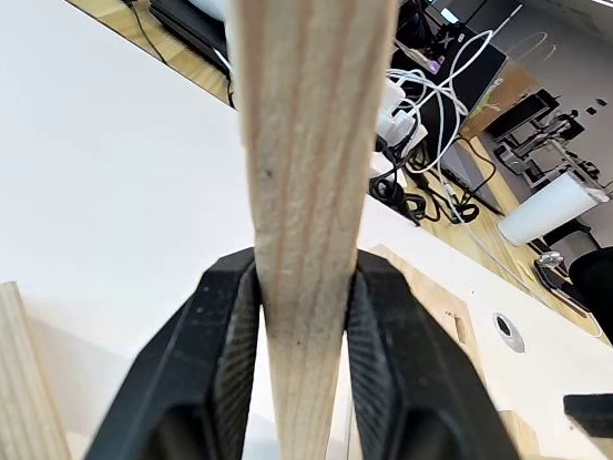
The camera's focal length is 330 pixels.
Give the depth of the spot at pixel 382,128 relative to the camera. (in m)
0.568 meters
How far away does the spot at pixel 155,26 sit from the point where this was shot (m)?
0.451 meters
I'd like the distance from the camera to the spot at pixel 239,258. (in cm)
8.6 centimeters
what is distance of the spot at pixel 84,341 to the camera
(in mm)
176 millimeters
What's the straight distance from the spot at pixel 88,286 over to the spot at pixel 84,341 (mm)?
34 millimeters
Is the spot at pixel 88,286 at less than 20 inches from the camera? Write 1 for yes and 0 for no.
1
